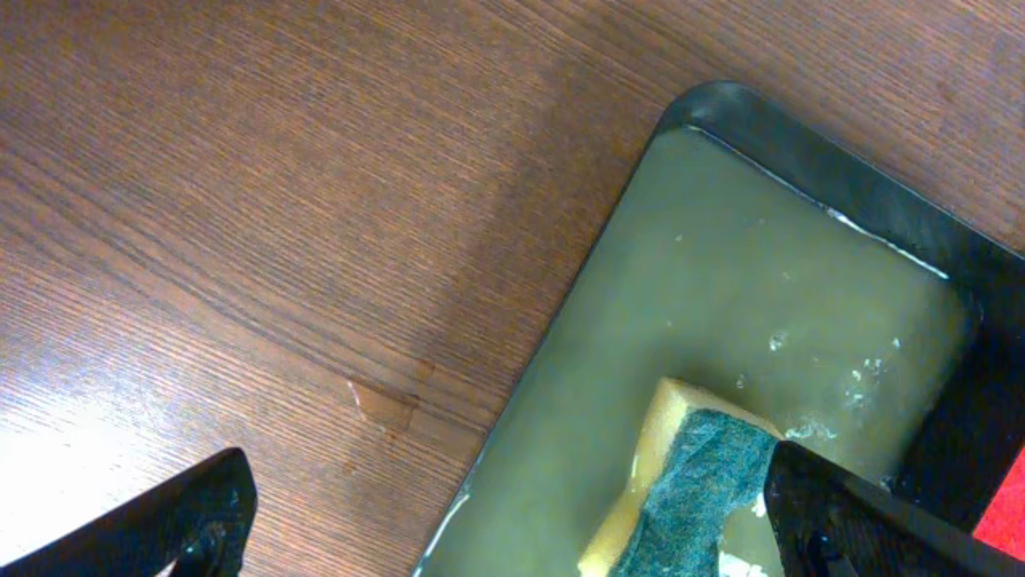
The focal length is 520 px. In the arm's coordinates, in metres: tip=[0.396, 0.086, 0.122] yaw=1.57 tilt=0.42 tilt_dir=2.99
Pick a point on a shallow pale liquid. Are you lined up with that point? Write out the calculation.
Shallow pale liquid: pixel (739, 297)
Where the gripper would land: (491, 355)
Gap right in the image ≈ 0.109 m
Gap up in the image ≈ 0.026 m
Image right, in the arm's axes = (cos(yaw), sin(yaw)) = (cos(1.57), sin(1.57)) = (0.001, 1.000)
Image up, in the arm's axes = (-sin(yaw), cos(yaw)) = (-1.000, 0.001)
Move = gap right × image right + gap up × image up = 0.109 × (0.001, 1.000) + 0.026 × (-1.000, 0.001) = (-0.026, 0.109) m
Target = tip + move = (0.396, 0.086) + (-0.026, 0.109) = (0.370, 0.195) m
Distance to move = √((-0.026)² + 0.109²) = 0.112 m
Lined up (within 0.02 m)? 0.112 ≥ 0.02, so no
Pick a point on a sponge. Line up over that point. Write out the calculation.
Sponge: pixel (707, 443)
Where the gripper would land: (491, 355)
Gap right in the image ≈ 0.084 m
Gap up in the image ≈ -0.030 m
Image right, in the arm's axes = (cos(yaw), sin(yaw)) = (cos(1.57), sin(1.57)) = (0.001, 1.000)
Image up, in the arm's axes = (-sin(yaw), cos(yaw)) = (-1.000, 0.001)
Move = gap right × image right + gap up × image up = 0.084 × (0.001, 1.000) + (-0.030) × (-1.000, 0.001) = (0.030, 0.084) m
Target = tip + move = (0.396, 0.086) + (0.030, 0.084) = (0.426, 0.170) m
Distance to move = √(0.030² + 0.084²) = 0.089 m
Already lined up (within 0.02 m)? 0.089 ≥ 0.02, so no
